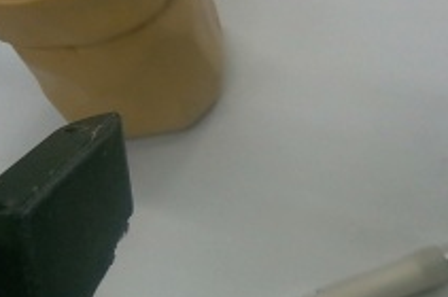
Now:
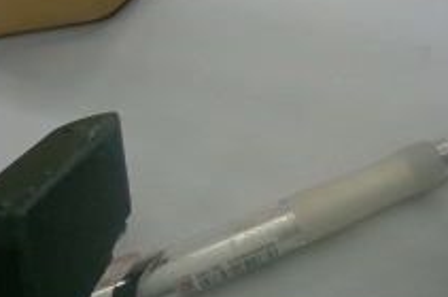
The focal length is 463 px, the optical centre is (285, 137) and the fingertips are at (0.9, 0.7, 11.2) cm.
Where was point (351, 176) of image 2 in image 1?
[373, 273]
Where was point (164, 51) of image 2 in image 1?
[232, 157]
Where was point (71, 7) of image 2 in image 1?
[162, 123]
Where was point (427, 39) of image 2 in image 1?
[446, 151]
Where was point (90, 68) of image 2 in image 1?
[175, 170]
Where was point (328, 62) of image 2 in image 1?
[361, 170]
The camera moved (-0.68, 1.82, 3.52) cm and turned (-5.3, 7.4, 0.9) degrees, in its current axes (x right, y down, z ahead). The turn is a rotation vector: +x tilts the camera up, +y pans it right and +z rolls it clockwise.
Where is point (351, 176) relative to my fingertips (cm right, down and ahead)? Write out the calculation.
In image 1: (373, 273)
Lens distortion: small
With the camera's turn undone = (373, 273) rotated by (5.3, -7.4, -0.9) degrees = (313, 225)
Parallax in y = 225 − 176 = 49 px
Pixels from centre = 225 − 137 = 88 px
Depth = (focal length × move down − pixels from centre × move ahead) / parallax = (463 × 1.82 − 88 × 3.52) / 49 = (842.66 − 309.76) / 49 = 532.9 / 49 = 10.9 cm
Right of the camera = (x − centre x) × depth / focal length = (351 − 285) × 10.9 / 463 = 1.6 cm
Down from the camera = (y − centre y) × depth / focal length = (176 − 137) × 10.9 / 463 = 0.9 cm
Offset = (right, down, depth) − fingertips = (1.6, 0.9, 10.9) − (0.9, 0.7, 11.2) = (0.7, 0.2, -0.3) cm
Between the fingers? yes
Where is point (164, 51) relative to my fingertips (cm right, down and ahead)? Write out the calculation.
In image 1: (232, 157)
Lens distortion: small
With the camera's turn undone = (232, 157) rotated by (5.3, -7.4, -0.9) degrees = (170, 115)
Parallax in y = 115 − 51 = 64 px
Pixels from centre = 115 − 137 = -22 px
Depth = (focal length × move down − pixels from centre × move ahead) / parallax = (463 × 1.82 − (-22) × 3.52) / 64 = (842.66 − (-77.44)) / 64 = 920.1 / 64 = 14.4 cm
Right of the camera = (x − centre x) × depth / focal length = (164 − 285) × 14.4 / 463 = -3.8 cm
Down from the camera = (y − centre y) × depth / focal length = (51 − 137) × 14.4 / 463 = -2.7 cm
Offset = (right, down, depth) − fingertips = (-3.8, -2.7, 14.4) − (0.9, 0.7, 11.2) = (-4.7, -3.4, 3.2) cm
Between the fingers? no
